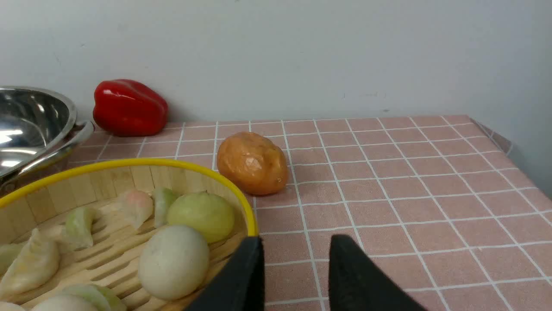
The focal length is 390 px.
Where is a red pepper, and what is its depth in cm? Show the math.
Location: (131, 108)
Endpoints: (130, 80), (130, 136)
Apparent size = 136 - 80 = 56 px
Real size ≈ 7.5 cm
Distance = focal length × real size / apparent size = 390 × 7.5 / 56 = 52.2 cm
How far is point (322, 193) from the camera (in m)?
0.428
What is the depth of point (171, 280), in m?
0.264
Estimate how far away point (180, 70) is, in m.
0.545
